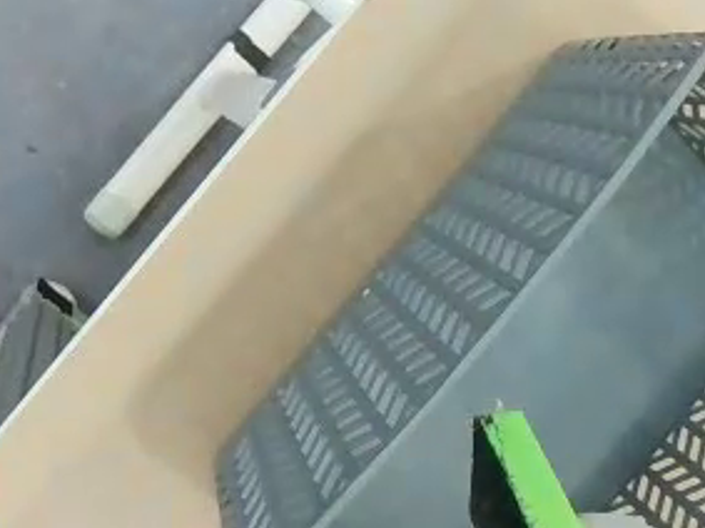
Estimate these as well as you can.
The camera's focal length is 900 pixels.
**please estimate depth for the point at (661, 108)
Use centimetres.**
29.8 centimetres

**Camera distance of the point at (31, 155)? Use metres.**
1.184 metres

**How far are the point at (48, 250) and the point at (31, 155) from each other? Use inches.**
5.4 inches

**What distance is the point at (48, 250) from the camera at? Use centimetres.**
122.6 centimetres

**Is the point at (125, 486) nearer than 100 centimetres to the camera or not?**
yes

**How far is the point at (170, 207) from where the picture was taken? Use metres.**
1.255 metres

